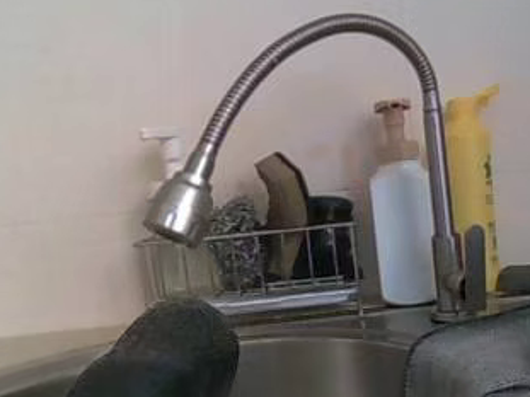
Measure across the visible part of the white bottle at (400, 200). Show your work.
Real size ≈ 19.3 cm
Edge pixels: (390, 101), (411, 303)
Size in the image = √((411 - 390)² + (303 - 101)²) = 203 px
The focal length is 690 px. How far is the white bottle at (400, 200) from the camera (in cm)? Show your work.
Depth = focal length × real size / size in the image = 690 × 19.3 / 203 = 65.6 cm
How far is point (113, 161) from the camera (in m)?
0.701
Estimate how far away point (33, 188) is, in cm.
70.4
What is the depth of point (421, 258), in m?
0.651
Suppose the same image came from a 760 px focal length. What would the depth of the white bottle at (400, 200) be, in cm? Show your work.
Depth = focal length × real size / size in the image = 760 × 19.3 / 203 = 72.3 cm
